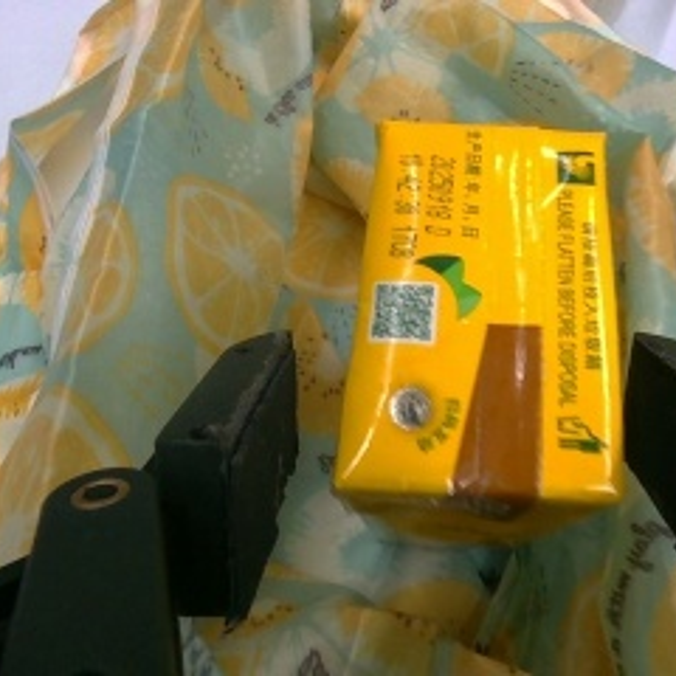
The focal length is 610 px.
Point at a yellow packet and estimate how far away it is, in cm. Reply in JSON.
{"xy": [480, 457], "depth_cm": 8.5}
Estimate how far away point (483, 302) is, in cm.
9.3
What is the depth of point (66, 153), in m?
0.187
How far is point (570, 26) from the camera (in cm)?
18.8
